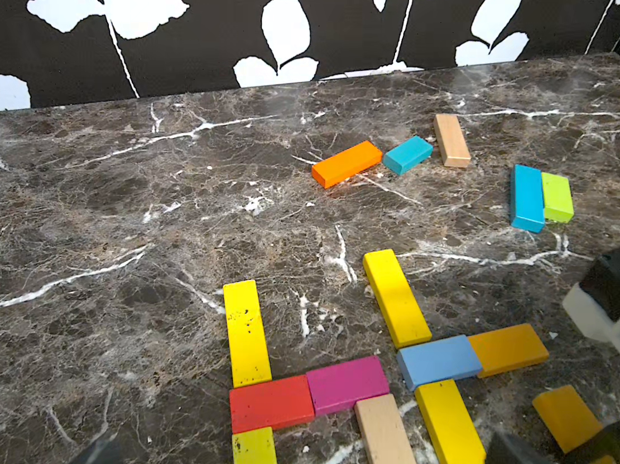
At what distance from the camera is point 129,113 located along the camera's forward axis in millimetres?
525

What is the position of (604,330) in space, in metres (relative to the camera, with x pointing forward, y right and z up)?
(0.215, 0.165, -0.052)

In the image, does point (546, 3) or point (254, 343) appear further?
point (546, 3)

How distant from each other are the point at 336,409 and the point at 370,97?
446 millimetres

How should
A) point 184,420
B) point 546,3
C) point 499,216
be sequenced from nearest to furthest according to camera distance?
point 184,420 → point 499,216 → point 546,3

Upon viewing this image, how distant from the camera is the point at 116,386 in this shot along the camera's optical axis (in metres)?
0.289

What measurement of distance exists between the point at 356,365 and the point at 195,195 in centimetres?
25.5

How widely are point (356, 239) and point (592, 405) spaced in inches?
9.21

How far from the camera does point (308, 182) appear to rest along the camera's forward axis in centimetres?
45.3

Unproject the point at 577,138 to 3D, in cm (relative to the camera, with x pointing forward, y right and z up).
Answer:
(53.9, 37.3, 12.2)

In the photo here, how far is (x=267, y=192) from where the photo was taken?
438 mm

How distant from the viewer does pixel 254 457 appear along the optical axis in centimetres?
25.1

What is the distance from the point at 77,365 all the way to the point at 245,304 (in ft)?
0.464

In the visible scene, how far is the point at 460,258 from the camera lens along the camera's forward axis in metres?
0.392

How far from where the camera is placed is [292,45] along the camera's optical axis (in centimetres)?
60.4

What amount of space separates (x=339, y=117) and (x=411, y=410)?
0.382 meters

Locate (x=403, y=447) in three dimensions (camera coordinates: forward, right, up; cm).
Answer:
(26.1, 6.4, -14.1)

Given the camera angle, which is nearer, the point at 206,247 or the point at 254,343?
the point at 254,343

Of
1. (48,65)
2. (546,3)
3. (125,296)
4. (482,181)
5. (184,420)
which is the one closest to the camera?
(184,420)

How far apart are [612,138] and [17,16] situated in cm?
82.0

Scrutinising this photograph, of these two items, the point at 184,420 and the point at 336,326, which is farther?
the point at 336,326

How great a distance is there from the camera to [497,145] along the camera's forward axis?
1.707 ft

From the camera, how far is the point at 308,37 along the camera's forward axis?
60.1cm
